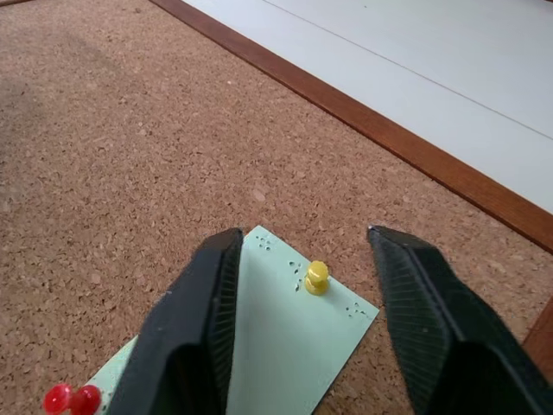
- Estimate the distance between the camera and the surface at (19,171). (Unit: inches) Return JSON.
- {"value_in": 5.5}
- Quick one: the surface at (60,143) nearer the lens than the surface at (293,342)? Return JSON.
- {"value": false}
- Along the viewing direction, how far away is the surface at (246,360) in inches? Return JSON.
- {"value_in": 3.7}
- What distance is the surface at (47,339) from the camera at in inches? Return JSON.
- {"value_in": 3.8}
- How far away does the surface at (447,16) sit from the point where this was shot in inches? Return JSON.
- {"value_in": 10.9}
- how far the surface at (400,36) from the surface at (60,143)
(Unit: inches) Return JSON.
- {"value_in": 9.3}
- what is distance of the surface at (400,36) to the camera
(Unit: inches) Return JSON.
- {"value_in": 9.8}
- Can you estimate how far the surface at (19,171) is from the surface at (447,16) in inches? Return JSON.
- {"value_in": 12.5}
